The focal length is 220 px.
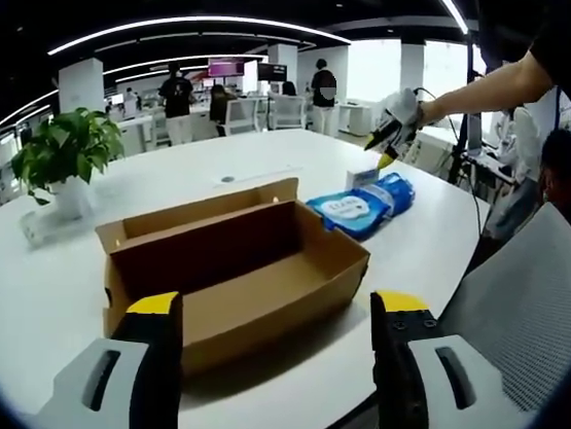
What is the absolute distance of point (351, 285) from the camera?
246 millimetres

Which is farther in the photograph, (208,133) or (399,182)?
(208,133)

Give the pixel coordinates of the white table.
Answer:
(34, 284)

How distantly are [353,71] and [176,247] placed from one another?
6.304 metres

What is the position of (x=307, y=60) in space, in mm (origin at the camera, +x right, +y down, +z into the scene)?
(765, -5073, 5865)

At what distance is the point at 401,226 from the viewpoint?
432 millimetres

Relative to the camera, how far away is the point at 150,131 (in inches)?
100.39

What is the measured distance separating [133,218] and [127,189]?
0.308 m

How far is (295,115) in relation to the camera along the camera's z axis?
3.287 meters

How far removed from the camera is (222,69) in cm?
276.6

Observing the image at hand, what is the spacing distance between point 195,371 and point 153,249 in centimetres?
16.0

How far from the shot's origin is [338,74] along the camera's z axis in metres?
5.185

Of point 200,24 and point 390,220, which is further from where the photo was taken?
point 200,24

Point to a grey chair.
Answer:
(527, 294)

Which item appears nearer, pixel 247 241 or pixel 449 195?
pixel 247 241

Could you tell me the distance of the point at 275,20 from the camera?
11.673 ft

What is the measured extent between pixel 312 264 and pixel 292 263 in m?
0.031

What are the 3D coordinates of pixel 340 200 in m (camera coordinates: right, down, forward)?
(0.116, -0.030, 0.454)

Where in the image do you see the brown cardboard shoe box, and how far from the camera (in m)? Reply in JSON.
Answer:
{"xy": [240, 263], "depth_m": 0.325}

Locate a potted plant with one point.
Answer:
[70, 155]

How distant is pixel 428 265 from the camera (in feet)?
1.075
